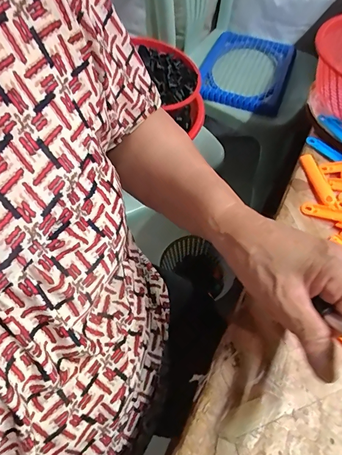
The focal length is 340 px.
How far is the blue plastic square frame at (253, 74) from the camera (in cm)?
99.2
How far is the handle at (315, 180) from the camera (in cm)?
40.7
